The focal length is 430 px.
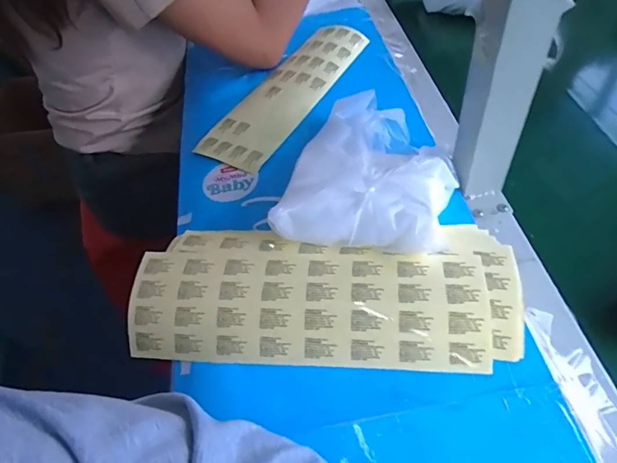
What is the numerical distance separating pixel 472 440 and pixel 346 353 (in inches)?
4.18

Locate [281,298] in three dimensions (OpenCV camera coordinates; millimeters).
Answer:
(-22, 55, 357)

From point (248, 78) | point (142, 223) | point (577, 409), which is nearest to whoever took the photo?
point (577, 409)

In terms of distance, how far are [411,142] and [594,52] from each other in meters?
0.946

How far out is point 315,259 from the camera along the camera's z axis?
376mm

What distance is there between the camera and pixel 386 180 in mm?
396

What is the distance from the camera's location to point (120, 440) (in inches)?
7.99

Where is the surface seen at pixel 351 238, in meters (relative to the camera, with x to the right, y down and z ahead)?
(0.037, 0.006, 0.375)

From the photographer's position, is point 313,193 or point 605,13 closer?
point 313,193

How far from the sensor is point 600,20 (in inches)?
41.15

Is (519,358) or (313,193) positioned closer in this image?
(519,358)

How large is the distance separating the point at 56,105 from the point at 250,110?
327 mm

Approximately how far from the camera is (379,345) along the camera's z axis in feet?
1.108

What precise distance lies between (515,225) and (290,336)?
0.245m

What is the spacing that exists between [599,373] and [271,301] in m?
0.258

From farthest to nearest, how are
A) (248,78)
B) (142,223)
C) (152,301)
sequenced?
(142,223), (248,78), (152,301)

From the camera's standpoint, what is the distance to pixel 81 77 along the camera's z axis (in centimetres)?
58.3

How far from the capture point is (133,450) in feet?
0.667

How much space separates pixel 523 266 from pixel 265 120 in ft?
1.109

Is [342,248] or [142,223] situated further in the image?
[142,223]

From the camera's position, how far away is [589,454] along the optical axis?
11.41 inches

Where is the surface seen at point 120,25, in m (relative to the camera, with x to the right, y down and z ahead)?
(-0.231, -0.252, 0.531)

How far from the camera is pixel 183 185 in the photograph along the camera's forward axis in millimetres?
505
